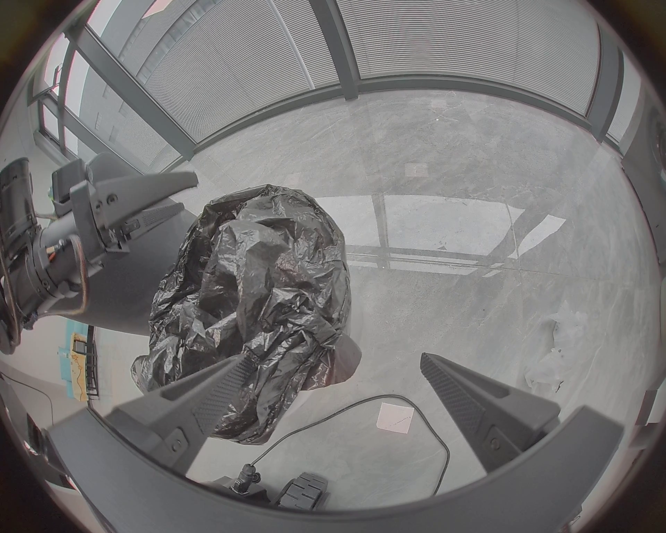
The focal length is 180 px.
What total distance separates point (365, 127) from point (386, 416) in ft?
2.764

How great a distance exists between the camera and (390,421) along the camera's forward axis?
0.852ft

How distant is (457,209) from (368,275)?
10.18 inches

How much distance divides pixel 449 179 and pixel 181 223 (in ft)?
2.033

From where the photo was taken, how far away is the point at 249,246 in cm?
9.1

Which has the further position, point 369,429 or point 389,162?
point 389,162

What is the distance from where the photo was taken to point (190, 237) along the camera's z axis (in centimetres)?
18.2

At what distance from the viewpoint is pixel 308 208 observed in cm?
14.7

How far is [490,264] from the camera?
11.49 inches

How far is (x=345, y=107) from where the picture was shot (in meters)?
0.662

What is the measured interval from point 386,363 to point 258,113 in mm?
1407

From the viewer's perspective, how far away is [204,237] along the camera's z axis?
18.5 cm

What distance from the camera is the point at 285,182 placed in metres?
0.568

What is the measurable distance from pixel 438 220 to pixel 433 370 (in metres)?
0.370

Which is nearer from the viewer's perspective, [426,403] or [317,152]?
[426,403]

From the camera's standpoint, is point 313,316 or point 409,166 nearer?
point 313,316

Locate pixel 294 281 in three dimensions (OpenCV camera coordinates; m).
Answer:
(-0.020, 0.007, 0.092)

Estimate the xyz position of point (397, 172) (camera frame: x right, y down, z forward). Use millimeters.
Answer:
(175, -255, 432)

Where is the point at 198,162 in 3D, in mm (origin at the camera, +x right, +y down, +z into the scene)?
(-1036, -805, 1063)

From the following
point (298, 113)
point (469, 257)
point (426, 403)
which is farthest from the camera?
point (298, 113)

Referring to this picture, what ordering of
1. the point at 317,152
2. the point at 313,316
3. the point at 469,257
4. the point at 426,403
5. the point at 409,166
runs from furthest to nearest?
the point at 317,152, the point at 409,166, the point at 469,257, the point at 426,403, the point at 313,316

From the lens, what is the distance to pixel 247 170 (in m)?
0.702

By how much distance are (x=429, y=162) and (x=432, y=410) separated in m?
0.576
